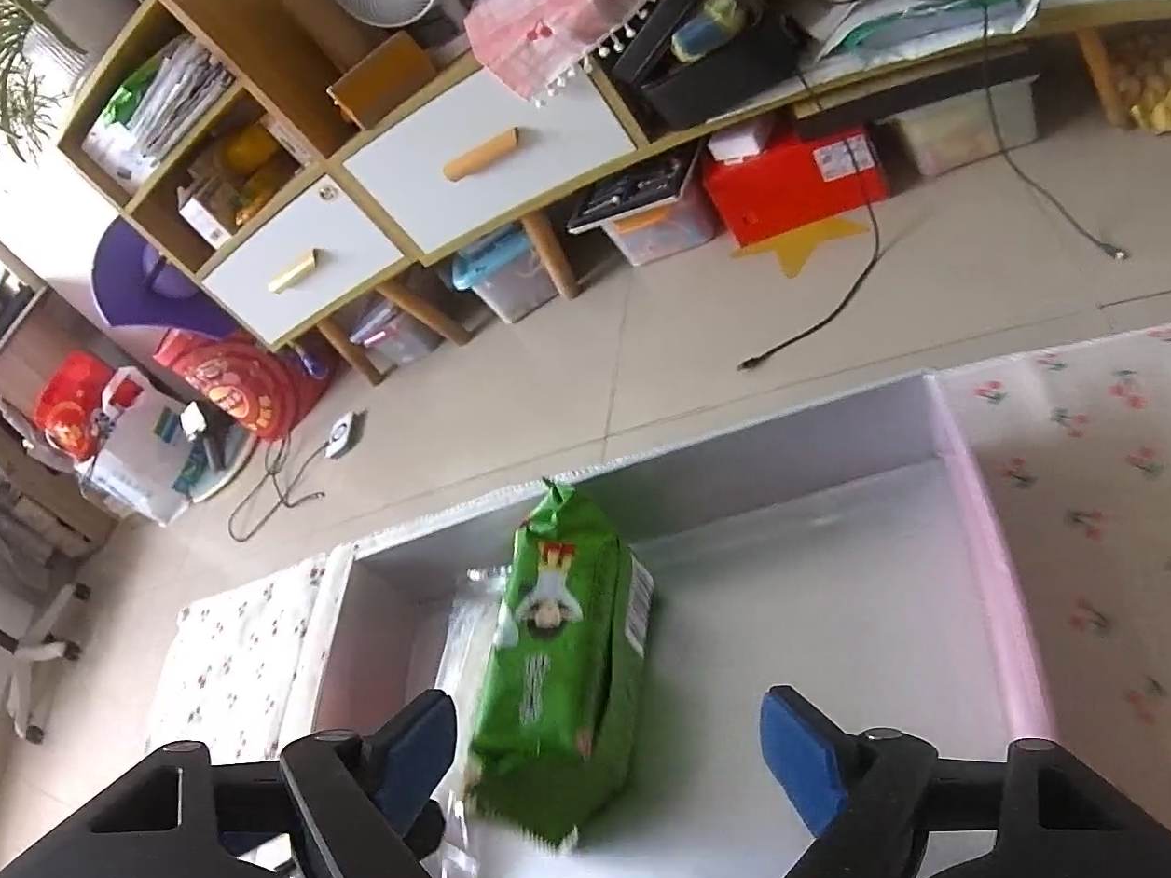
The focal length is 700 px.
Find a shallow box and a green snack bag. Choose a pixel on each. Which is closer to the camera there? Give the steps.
Shallow box: pixel (994, 563), depth ≈ 16.3 cm
Green snack bag: pixel (570, 674), depth ≈ 20.4 cm
Comparison: 16.3 < 20.4
Answer: shallow box
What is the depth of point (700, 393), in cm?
79.3
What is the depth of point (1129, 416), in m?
0.20
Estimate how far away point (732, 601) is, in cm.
24.3
